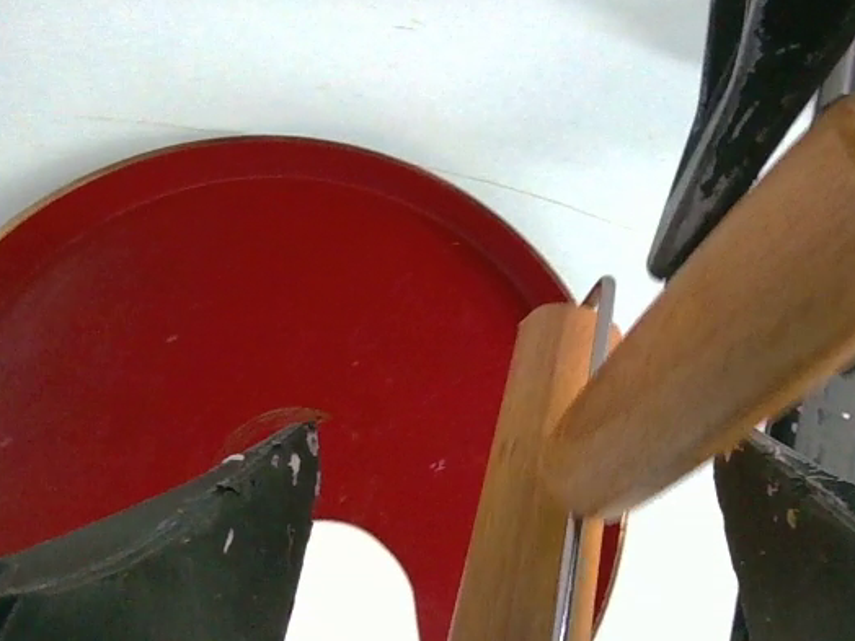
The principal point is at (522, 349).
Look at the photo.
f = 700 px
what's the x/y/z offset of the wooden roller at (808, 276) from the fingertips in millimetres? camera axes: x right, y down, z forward [27, -26, -87]
